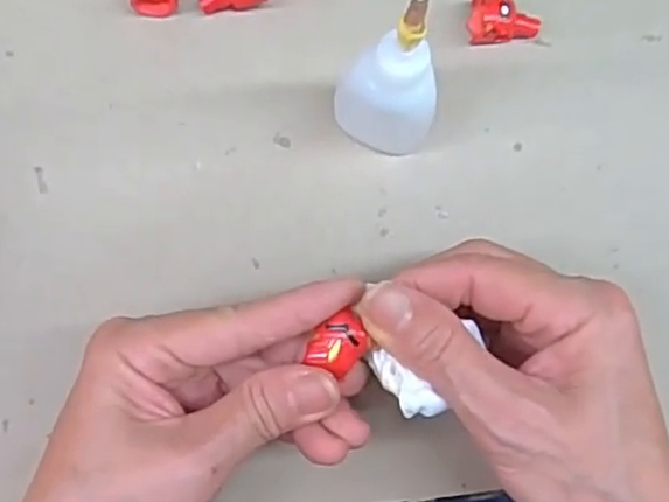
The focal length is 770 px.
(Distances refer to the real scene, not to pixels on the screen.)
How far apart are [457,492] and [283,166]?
141 mm

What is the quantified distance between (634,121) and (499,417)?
0.152 m

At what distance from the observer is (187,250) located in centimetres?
28.8

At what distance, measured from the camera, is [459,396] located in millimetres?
229

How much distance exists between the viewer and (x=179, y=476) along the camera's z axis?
21.5 centimetres

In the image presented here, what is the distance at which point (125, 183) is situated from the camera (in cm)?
28.8

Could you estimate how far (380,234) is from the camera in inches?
11.78

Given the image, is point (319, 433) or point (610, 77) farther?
point (610, 77)

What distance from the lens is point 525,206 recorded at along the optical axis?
307 millimetres

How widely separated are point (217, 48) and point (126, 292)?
0.324ft

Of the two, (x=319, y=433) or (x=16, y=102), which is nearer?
(x=319, y=433)

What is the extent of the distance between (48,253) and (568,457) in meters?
0.192

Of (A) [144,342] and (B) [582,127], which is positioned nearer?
(A) [144,342]

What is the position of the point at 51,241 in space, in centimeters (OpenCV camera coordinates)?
(-10.5, -0.3, 28.3)

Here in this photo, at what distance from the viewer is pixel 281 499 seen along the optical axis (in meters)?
0.290

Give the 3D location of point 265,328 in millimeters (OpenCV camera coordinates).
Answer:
(-21, 24, 236)

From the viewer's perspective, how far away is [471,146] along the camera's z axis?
30.7cm

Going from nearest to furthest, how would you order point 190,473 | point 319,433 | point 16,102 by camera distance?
point 190,473
point 319,433
point 16,102

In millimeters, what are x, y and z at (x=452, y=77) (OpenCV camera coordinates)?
(45, -66, 308)

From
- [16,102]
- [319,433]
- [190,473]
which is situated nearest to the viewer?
[190,473]

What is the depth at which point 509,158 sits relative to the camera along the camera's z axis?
308 millimetres

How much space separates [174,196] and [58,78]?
6.2 centimetres

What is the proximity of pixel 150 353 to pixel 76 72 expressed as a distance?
0.120m
